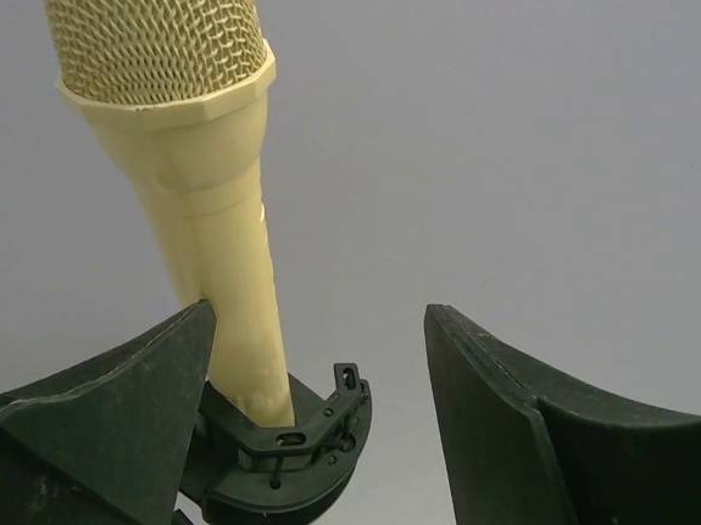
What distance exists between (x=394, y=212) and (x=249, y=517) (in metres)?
0.181

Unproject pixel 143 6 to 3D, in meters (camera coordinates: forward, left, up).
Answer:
(0.088, 0.039, 0.049)

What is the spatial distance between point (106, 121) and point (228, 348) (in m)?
0.083

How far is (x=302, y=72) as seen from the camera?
0.246 m

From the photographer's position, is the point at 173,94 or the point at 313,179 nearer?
the point at 173,94

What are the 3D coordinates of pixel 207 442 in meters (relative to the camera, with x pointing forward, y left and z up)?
(0.184, 0.055, -0.070)

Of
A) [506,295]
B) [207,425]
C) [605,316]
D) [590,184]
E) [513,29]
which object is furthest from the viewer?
[605,316]

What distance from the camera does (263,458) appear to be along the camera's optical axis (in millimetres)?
179

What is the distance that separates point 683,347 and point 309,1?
0.389m

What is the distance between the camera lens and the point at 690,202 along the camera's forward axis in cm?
33.2

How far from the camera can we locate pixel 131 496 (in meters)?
0.092

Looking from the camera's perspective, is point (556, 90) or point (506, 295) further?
point (506, 295)

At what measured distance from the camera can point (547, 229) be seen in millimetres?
317

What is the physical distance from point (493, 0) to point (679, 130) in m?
0.156

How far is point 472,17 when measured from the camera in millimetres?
252

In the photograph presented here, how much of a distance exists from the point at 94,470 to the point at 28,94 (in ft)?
0.714

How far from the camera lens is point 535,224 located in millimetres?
314

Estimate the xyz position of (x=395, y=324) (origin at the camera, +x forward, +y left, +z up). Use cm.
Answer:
(32.8, -3.1, -4.2)

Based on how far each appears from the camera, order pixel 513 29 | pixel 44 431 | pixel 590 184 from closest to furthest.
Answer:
pixel 44 431, pixel 513 29, pixel 590 184

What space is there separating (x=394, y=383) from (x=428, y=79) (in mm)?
210

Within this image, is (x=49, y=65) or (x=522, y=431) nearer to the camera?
(x=522, y=431)

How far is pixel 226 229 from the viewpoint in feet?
0.414

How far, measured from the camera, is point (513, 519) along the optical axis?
81 millimetres
